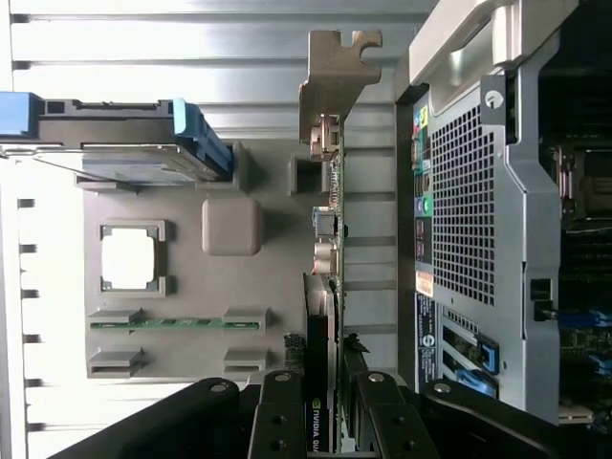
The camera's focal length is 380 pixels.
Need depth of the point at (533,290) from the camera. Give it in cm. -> 17.0
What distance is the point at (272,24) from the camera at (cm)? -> 33.1
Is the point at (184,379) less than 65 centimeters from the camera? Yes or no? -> Yes
